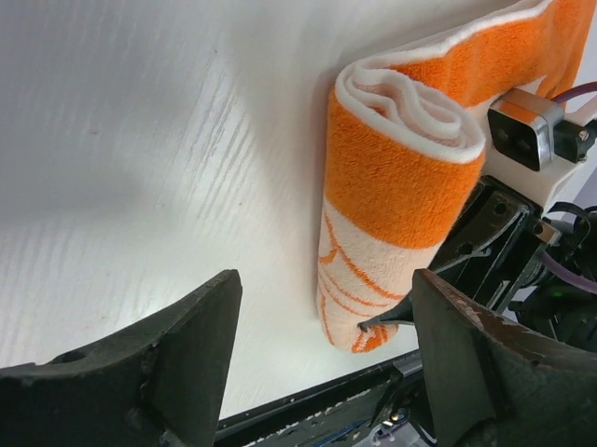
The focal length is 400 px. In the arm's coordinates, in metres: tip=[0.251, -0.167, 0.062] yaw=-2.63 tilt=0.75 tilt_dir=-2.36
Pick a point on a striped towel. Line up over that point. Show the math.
Striped towel: pixel (412, 95)
Spot straight below the gripper: (242, 207)
Error right in the picture ~ 0.064 m
Error up in the picture ~ 0.045 m
Picture right, in the arm's axes = (cos(yaw), sin(yaw)) = (cos(-2.63), sin(-2.63)) = (-0.872, -0.490)
Picture up, in the arm's axes = (-sin(yaw), cos(yaw)) = (0.490, -0.872)
Move = error right * picture right + error up * picture up = 0.064 * (-0.872, -0.490) + 0.045 * (0.490, -0.872) = (-0.034, -0.071) m
Target = tip + move = (0.251, -0.167) + (-0.034, -0.071) = (0.217, -0.238) m
Length of the move = sqrt((-0.034)**2 + (-0.071)**2) = 0.079 m
Lined up before the move (within 0.02 m)? 0.079 >= 0.02, so no
